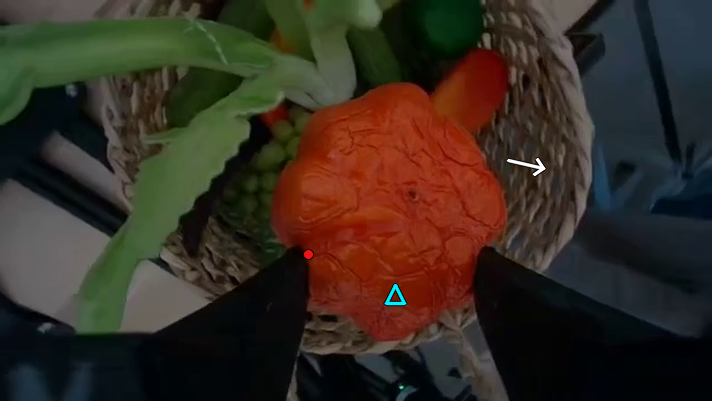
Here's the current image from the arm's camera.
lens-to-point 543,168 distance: 27 cm
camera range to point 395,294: 10 cm
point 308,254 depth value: 10 cm
